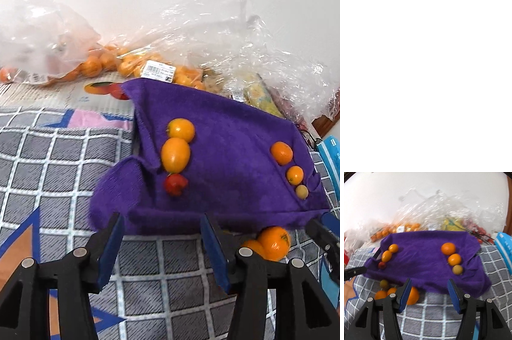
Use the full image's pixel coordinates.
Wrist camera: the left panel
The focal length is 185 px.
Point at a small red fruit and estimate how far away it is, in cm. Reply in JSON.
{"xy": [175, 184], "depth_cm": 18.1}
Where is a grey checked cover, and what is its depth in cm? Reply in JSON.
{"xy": [15, 171], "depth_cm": 15.9}
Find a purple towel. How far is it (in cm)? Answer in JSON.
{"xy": [225, 141], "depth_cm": 26.7}
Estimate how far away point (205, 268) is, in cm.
16.2
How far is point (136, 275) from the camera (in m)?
0.14
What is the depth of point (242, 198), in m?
0.22
